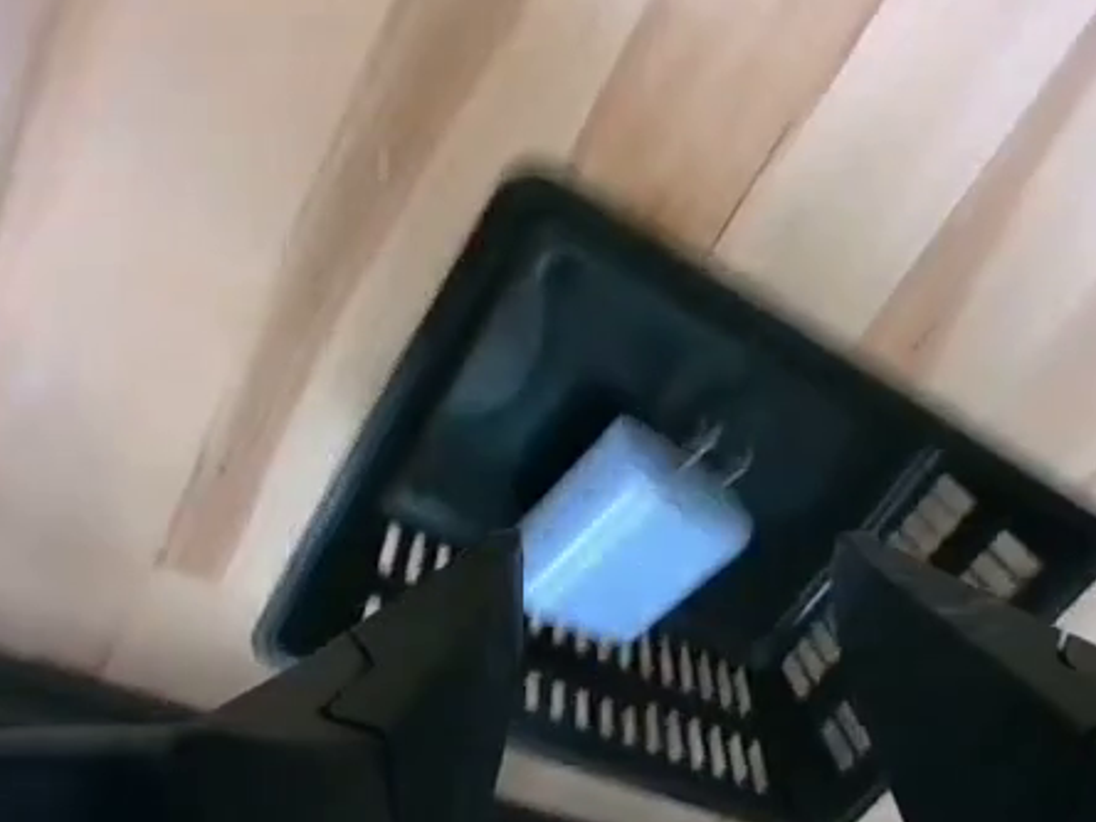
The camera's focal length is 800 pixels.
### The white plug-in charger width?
5.3 cm

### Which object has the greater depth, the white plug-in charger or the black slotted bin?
the white plug-in charger

